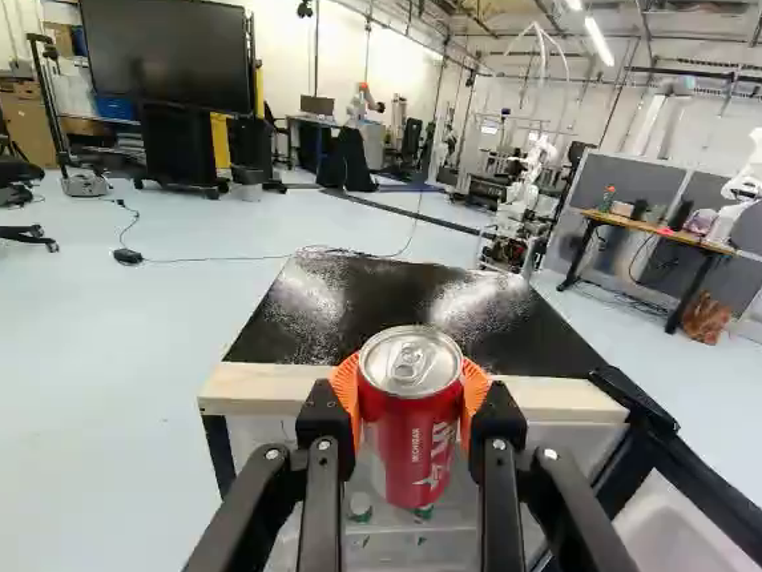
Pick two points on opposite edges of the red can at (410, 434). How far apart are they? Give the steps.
Physical size ≈ 11.3 cm
Edge pixels: (410, 326), (410, 507)
Size in pixels = 507 - 326 = 181 px
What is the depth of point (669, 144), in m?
3.129
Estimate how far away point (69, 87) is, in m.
3.508
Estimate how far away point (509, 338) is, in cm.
44.4
